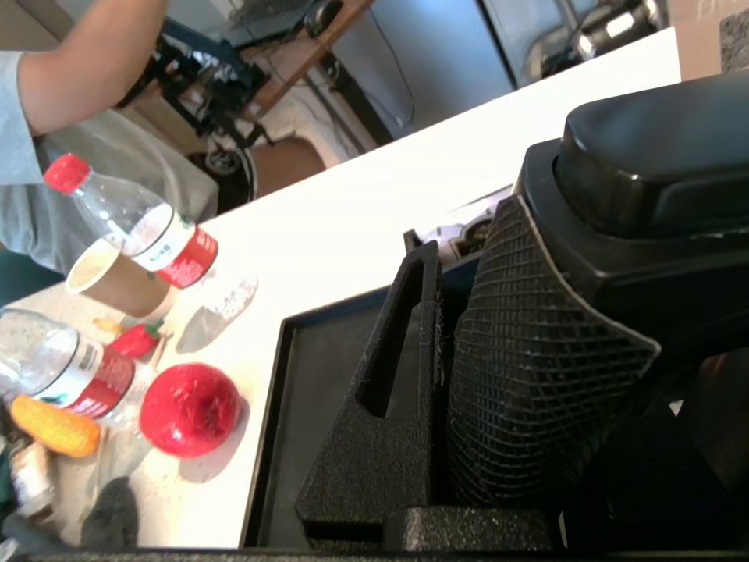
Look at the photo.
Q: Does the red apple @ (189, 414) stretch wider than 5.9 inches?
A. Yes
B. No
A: B
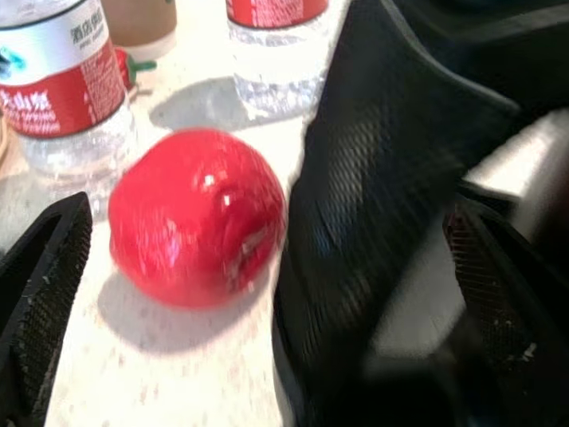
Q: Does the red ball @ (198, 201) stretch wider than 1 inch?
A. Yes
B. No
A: A
